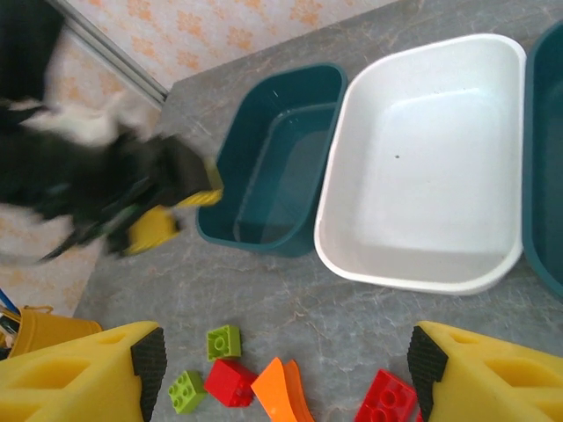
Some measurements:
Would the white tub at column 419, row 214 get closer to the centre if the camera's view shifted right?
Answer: yes
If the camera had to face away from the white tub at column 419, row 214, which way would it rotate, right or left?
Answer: left
